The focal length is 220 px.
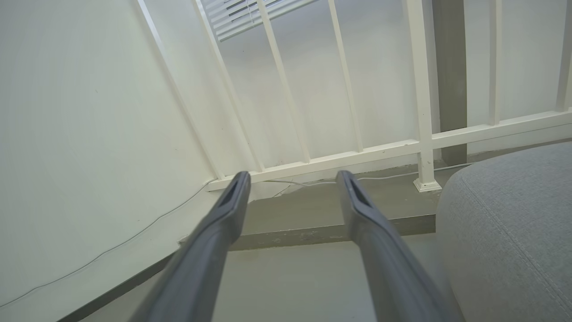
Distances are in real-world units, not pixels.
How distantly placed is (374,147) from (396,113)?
0.28 meters

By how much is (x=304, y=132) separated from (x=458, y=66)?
0.62m

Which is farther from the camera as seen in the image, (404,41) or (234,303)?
(404,41)

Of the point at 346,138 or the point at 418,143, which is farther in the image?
the point at 346,138

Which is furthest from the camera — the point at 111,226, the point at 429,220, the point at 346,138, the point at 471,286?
the point at 346,138

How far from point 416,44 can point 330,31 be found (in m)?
0.35

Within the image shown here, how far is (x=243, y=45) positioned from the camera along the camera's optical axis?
0.92m

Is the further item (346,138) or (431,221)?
(346,138)

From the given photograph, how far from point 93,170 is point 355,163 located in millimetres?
909

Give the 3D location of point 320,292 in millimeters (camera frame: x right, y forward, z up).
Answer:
(96, 611, -376)

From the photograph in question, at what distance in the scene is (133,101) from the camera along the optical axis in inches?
29.88

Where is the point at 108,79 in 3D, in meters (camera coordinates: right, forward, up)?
(-0.595, 0.705, 0.269)

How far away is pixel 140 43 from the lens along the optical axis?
0.74m

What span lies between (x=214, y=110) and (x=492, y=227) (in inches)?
35.68

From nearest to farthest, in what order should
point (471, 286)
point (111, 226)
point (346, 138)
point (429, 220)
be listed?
point (471, 286) → point (429, 220) → point (111, 226) → point (346, 138)

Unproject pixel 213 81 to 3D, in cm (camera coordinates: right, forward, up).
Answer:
(-29.8, 89.3, 32.2)

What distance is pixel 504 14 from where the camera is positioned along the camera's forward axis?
2.126 ft

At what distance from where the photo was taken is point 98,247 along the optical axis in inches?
30.47

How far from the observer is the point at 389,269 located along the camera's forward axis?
0.06 metres

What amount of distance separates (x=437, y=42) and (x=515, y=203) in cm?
74.7

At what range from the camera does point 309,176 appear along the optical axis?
1.07m

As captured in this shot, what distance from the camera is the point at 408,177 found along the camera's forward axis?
2.787 ft

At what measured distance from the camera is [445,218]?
0.42 m
